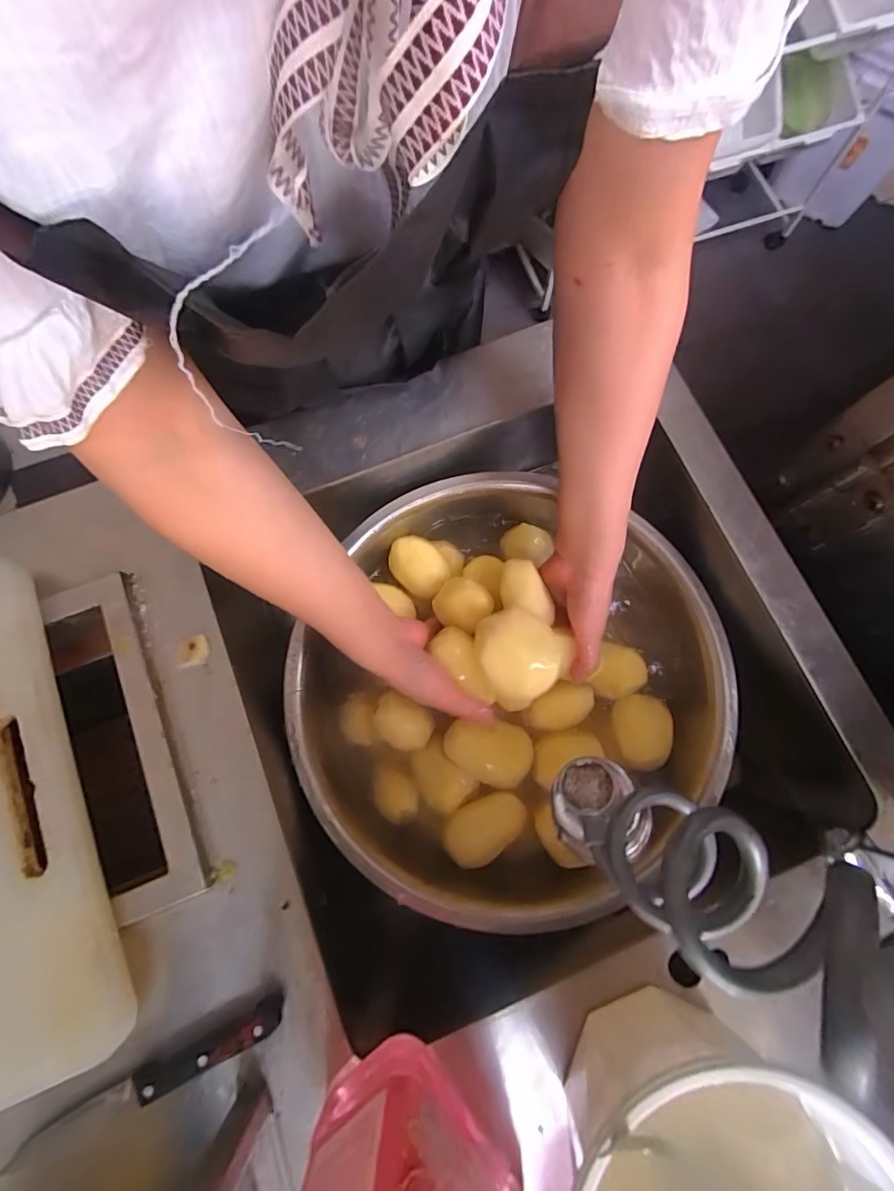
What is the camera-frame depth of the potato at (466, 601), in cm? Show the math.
Opposite edges: (444, 582), (491, 615)
Actual size parallel to the image plane ~ 5.3 cm
Size in the image = sqrt((491 - 444)**2 + (615 - 582)**2) = 57 px
Focal length ~ 470 px
Depth = focal length * actual size / size in the image = 470 * 5.3 / 57 = 43.7 cm
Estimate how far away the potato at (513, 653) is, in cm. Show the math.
Opposite edges: (498, 612), (540, 697)
Actual size parallel to the image plane ~ 8.2 cm
Size in the image = sqrt((540 - 498)**2 + (697 - 612)**2) = 95 px
Depth = focal length * actual size / size in the image = 470 * 8.2 / 95 = 40.6 cm
